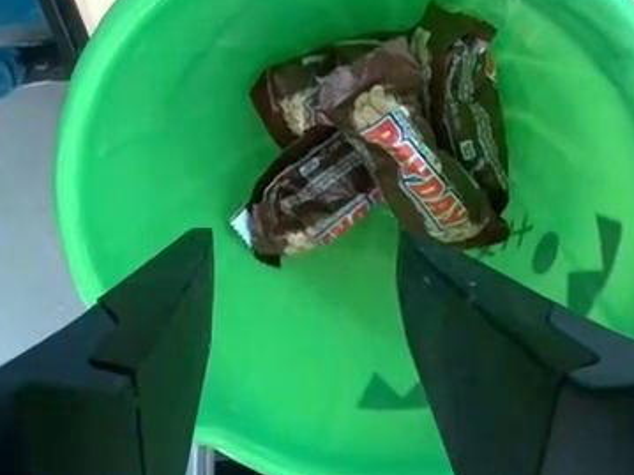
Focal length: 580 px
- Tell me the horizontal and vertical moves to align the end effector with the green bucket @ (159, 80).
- left: 4.3 cm, up: 1.7 cm
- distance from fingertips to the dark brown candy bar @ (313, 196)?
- 13.2 cm
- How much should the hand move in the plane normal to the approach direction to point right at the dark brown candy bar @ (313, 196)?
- right: 0.9 cm, down: 4.2 cm
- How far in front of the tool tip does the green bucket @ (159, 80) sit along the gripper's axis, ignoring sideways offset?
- 8.0 cm
